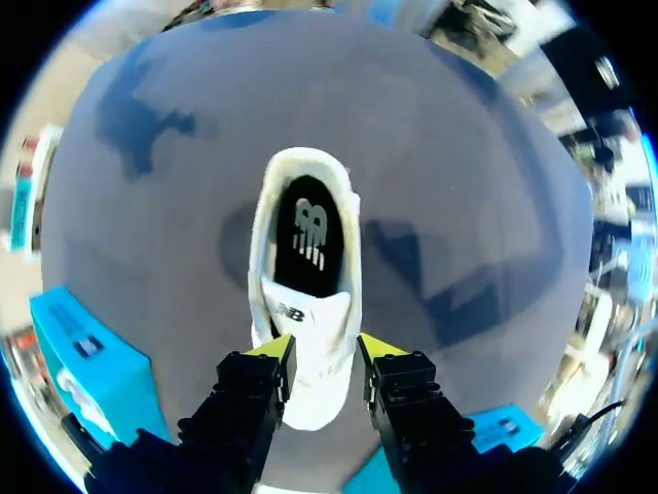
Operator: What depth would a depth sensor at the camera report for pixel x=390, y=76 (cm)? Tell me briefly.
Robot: About 21.6 cm from the camera.
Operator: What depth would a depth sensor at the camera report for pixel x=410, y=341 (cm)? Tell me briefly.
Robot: About 24.3 cm from the camera.
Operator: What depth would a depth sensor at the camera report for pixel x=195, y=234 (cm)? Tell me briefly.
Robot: About 22.1 cm from the camera.
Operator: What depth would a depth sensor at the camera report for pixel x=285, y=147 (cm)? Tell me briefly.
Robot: About 21.9 cm from the camera.
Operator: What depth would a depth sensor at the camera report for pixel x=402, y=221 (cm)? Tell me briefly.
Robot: About 23.1 cm from the camera.
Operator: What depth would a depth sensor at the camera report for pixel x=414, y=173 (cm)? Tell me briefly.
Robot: About 22.8 cm from the camera.
